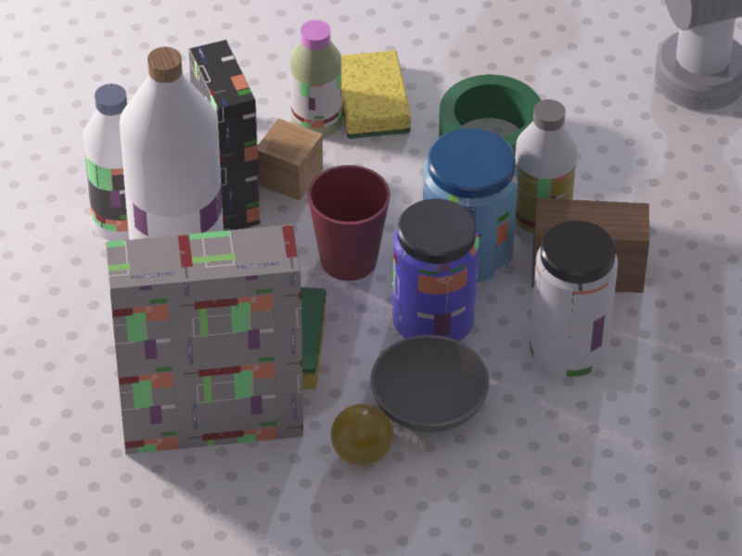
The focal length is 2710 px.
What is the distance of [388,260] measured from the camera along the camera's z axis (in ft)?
8.660

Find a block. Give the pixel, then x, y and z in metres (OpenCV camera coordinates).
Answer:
(289,158), at (-0.080, -0.117, 2.662)

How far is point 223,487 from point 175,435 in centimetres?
6.5

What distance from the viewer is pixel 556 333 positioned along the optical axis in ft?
8.180

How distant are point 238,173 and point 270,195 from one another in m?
0.096

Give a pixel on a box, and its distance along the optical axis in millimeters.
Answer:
[208,337], 2371 millimeters

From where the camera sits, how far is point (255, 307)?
235.0 centimetres

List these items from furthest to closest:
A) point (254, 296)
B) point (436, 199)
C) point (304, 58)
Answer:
1. point (304, 58)
2. point (436, 199)
3. point (254, 296)

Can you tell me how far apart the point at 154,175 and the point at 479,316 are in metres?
0.364

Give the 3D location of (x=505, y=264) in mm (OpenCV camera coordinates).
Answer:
(130, -13, 2622)

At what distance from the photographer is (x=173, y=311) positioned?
2340 millimetres

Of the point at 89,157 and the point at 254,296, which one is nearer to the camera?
the point at 254,296

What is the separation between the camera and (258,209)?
2.654 m

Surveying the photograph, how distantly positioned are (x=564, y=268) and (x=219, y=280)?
32.6 cm

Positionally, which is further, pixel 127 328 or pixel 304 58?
pixel 304 58

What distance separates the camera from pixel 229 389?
95.56 inches

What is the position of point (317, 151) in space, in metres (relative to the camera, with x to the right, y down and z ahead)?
(-0.053, -0.126, 2.690)

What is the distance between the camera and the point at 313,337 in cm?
253.2

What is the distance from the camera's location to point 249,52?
2.836 meters
